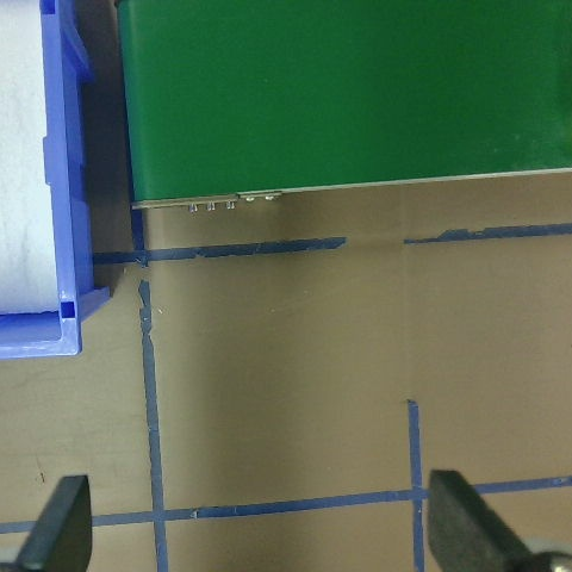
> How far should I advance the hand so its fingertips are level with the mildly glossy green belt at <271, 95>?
10.8in.
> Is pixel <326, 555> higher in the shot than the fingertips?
No.
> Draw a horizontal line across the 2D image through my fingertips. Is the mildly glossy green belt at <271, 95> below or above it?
Above.
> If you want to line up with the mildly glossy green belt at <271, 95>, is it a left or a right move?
Right.
